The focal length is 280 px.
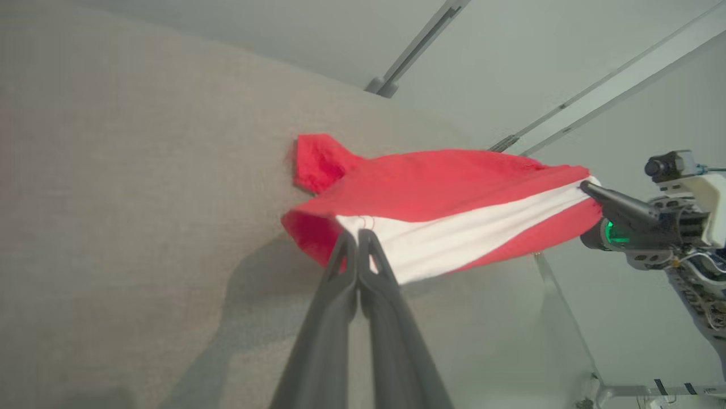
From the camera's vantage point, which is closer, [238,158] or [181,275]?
[181,275]

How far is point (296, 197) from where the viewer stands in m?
0.306

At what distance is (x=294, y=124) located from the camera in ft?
1.168

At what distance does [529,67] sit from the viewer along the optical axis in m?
0.965

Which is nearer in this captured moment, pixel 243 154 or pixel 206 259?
pixel 206 259

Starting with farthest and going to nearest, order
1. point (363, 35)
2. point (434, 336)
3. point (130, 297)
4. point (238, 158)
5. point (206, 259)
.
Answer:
point (363, 35)
point (434, 336)
point (238, 158)
point (206, 259)
point (130, 297)

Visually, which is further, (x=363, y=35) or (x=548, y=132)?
(x=548, y=132)

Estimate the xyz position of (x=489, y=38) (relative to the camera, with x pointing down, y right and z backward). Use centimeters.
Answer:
(-47.4, 38.0, -81.9)

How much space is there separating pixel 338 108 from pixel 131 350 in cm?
37.5

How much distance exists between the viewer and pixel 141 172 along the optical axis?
0.222 m

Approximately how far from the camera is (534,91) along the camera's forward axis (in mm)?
1098

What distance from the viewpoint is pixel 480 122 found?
120.8 centimetres

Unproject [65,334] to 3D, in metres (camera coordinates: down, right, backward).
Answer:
(0.083, -0.181, -0.161)

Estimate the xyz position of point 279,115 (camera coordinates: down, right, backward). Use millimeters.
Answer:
(-103, -102, -348)

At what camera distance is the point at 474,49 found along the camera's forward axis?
2.769 ft

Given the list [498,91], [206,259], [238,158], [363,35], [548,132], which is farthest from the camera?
[548,132]

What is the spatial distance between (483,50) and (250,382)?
992mm

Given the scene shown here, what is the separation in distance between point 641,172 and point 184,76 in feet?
4.655

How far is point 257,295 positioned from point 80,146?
7.02 inches

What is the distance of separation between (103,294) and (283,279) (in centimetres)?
12.9

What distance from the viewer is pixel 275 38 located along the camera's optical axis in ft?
2.070

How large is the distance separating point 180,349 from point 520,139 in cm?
153.2

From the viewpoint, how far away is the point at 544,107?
3.990 ft
